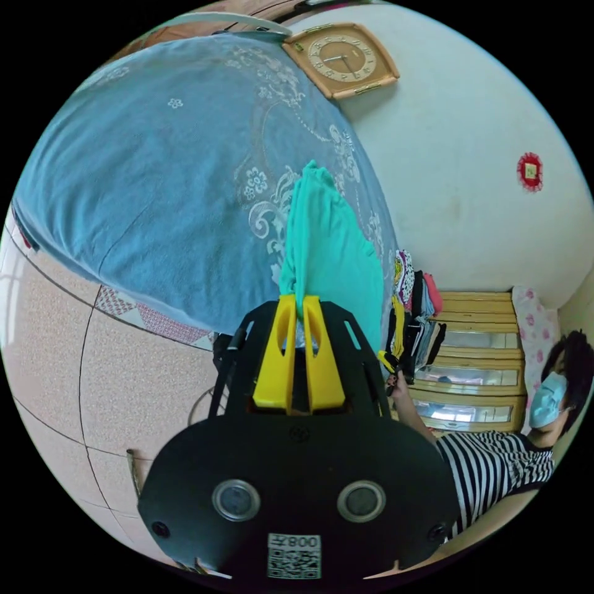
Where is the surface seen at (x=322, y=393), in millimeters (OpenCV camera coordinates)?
(9, 37, 64)

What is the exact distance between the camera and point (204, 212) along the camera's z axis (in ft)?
0.59

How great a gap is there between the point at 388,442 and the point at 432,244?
185.7 centimetres

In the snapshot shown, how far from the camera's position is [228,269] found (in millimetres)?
218

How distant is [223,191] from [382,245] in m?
0.98

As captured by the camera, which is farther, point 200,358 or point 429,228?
point 429,228

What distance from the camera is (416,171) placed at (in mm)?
781

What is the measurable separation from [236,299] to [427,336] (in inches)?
67.19

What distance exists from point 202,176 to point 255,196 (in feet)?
0.31

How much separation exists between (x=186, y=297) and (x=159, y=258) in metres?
0.06

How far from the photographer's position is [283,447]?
4.3 cm

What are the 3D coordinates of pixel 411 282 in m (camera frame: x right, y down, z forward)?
(0.996, -0.172, 1.366)

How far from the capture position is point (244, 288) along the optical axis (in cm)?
23.9

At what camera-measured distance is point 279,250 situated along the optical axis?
0.30m

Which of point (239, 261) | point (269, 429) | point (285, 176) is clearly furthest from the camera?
point (285, 176)

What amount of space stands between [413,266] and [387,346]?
1142mm

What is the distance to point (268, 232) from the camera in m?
0.28

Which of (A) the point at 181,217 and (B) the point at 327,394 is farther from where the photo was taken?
(A) the point at 181,217

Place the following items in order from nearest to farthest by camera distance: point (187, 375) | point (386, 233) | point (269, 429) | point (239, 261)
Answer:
point (269, 429)
point (239, 261)
point (187, 375)
point (386, 233)

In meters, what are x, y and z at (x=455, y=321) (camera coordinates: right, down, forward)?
(1.916, 0.244, 1.621)

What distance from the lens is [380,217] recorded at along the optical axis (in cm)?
93.8

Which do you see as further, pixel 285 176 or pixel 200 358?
pixel 200 358

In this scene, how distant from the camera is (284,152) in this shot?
0.29 meters
